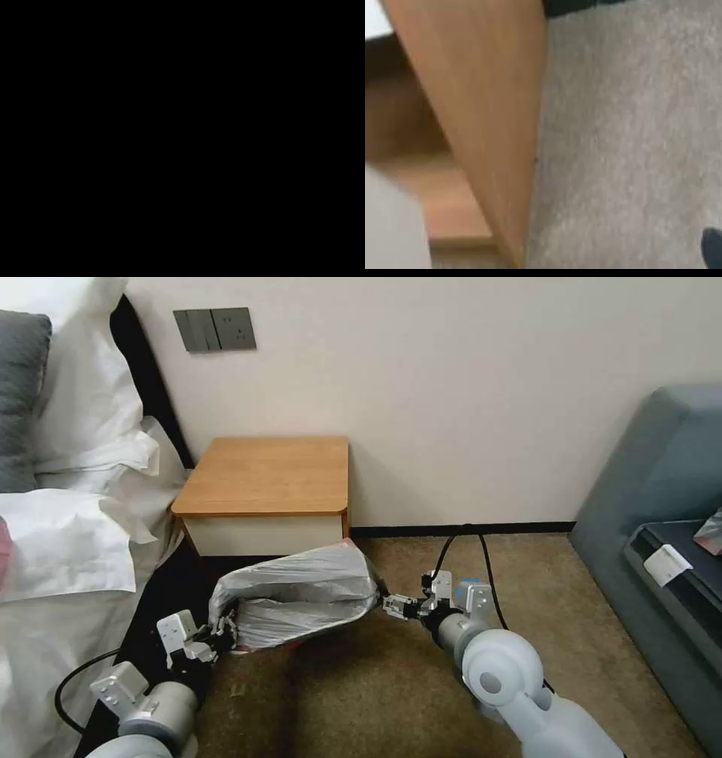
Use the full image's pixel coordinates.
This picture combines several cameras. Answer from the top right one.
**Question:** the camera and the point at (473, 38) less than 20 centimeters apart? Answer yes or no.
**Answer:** No.

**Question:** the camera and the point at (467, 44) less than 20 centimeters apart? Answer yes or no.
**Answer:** No.

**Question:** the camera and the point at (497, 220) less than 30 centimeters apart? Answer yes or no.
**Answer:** No.

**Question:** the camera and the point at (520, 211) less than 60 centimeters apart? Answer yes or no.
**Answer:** Yes.

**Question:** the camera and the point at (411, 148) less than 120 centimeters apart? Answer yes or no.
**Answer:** Yes.

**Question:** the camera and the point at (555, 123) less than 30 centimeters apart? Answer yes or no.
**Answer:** No.

